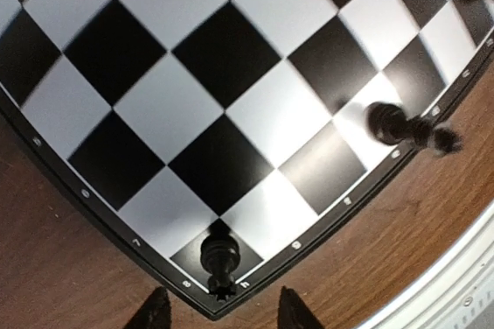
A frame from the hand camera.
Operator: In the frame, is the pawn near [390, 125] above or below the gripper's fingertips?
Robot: above
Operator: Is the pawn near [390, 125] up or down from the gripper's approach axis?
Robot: up
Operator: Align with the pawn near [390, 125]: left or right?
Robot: right
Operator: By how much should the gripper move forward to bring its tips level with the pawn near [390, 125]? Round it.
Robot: ~0.04 m
